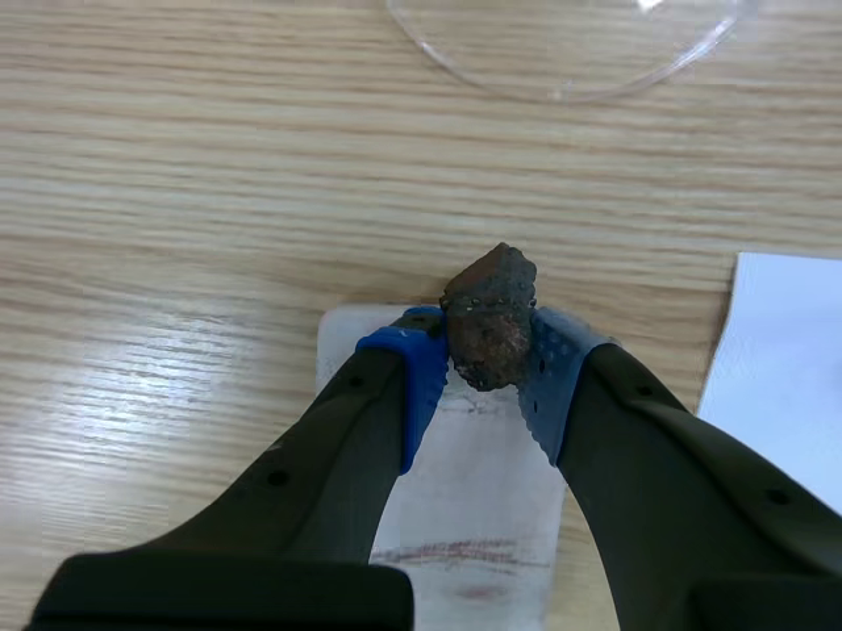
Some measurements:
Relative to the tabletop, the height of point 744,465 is 5 centimeters.
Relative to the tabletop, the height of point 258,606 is 9 centimeters.
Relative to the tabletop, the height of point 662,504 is 5 centimeters.
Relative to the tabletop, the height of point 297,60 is 0 centimeters.
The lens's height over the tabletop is 12 centimeters.
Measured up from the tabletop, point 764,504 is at 6 centimeters.
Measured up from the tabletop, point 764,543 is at 7 centimeters.
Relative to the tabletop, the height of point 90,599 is 9 centimeters.
